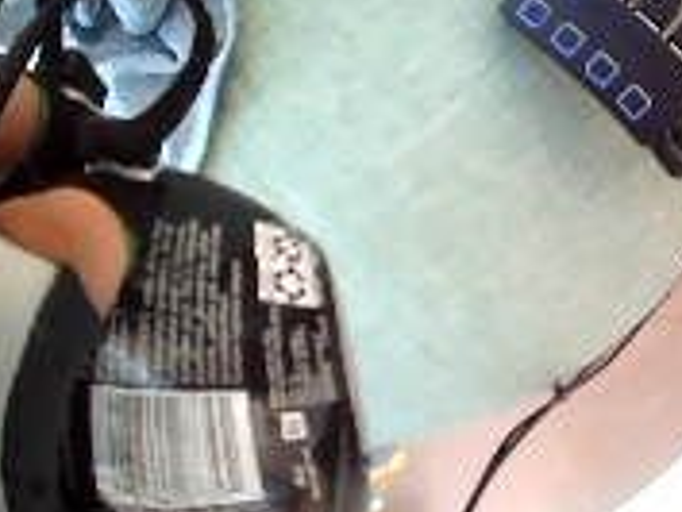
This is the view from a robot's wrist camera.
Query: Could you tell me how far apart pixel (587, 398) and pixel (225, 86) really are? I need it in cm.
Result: 36.0
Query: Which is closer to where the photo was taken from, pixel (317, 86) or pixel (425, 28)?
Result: pixel (425, 28)
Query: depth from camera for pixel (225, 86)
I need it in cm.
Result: 14.8
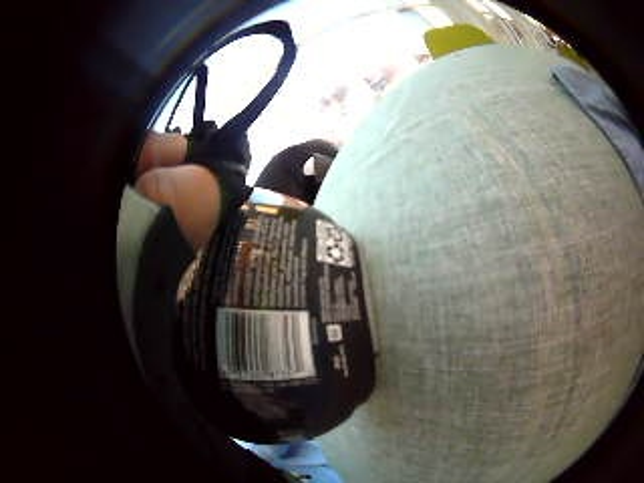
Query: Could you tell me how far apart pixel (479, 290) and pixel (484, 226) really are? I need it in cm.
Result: 3.2
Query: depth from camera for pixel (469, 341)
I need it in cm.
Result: 6.1
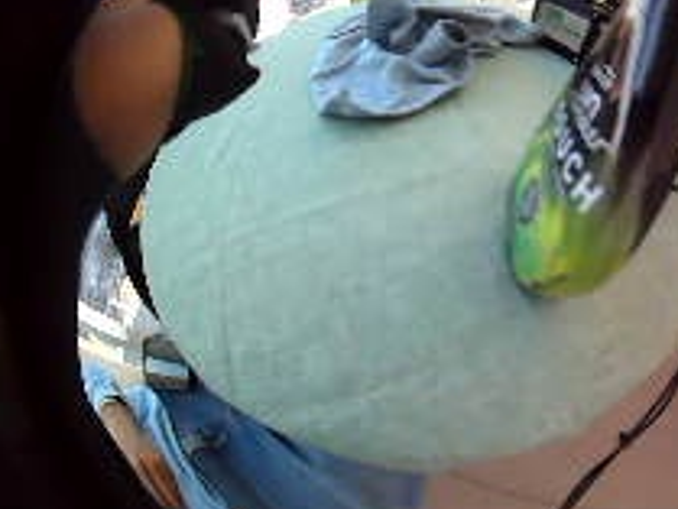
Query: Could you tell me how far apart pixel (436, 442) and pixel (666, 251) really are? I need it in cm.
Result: 22.8
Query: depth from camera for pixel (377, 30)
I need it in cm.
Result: 24.9
